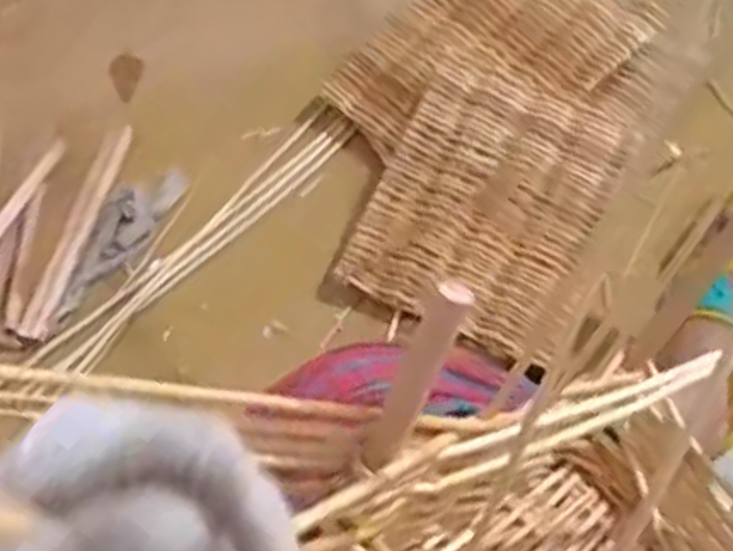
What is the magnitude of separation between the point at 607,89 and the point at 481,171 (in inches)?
7.15

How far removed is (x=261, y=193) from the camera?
1110 mm

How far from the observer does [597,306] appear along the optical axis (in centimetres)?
100.2

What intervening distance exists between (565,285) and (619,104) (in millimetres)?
228

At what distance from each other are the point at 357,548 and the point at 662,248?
34.11 inches

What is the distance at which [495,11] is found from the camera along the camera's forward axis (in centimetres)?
117.3

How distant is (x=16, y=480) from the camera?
0.29 meters

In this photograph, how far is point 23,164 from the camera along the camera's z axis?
114.6cm

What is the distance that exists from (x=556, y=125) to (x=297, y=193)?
291 millimetres

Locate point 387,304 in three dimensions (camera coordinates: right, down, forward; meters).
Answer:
(0.023, 0.030, 1.010)

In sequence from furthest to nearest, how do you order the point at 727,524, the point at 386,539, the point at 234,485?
1. the point at 727,524
2. the point at 386,539
3. the point at 234,485

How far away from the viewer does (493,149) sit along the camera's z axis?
1049mm

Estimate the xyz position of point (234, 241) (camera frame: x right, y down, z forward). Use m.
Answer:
(-0.142, -0.035, 1.083)

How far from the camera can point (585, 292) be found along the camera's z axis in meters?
1.01

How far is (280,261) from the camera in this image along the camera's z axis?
1060 mm

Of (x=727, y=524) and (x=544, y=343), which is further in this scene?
(x=544, y=343)

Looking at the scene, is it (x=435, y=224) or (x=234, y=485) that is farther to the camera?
(x=435, y=224)

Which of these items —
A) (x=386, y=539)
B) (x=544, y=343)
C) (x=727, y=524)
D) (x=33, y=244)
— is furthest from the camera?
(x=33, y=244)

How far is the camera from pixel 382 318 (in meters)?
1.01

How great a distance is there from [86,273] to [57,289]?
0.03 meters

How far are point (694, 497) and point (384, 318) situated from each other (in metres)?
0.46

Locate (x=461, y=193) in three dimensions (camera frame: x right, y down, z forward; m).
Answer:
(0.101, -0.085, 1.043)

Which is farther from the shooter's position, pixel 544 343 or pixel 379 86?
pixel 379 86
